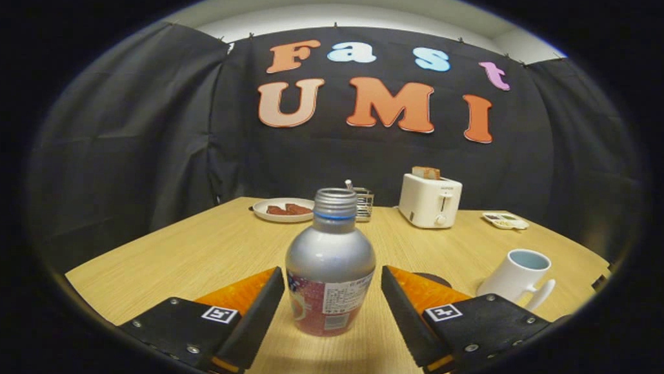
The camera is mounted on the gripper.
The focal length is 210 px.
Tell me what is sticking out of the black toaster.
The toaster is white; bread sticks out.
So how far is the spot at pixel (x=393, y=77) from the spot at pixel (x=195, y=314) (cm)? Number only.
96.6
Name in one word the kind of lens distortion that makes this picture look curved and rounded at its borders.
Fisheye
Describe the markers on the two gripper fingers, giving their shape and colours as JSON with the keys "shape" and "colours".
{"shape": "square", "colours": ["black", "white"]}
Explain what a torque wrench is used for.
A torque wrench is used to tighten a nut or bolt to a specific, set torque.
